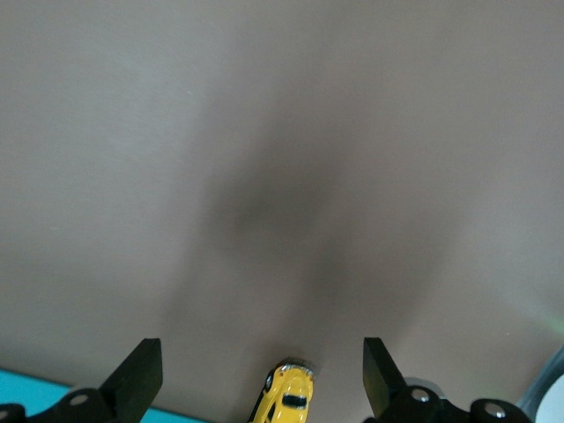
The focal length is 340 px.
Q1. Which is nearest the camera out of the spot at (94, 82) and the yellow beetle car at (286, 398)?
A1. The spot at (94, 82).

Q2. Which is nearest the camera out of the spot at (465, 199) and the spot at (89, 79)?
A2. The spot at (89, 79).

